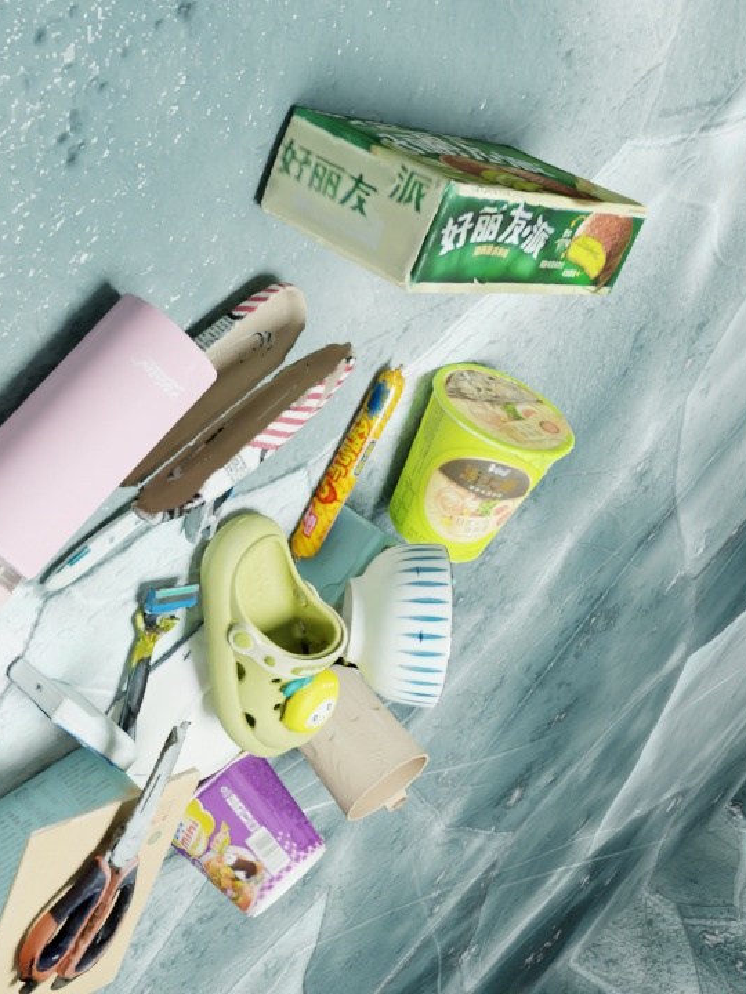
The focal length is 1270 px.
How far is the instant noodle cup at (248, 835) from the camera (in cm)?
101.7
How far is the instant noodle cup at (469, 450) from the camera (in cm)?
96.0
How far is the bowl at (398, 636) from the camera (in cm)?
89.5
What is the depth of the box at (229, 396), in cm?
72.8
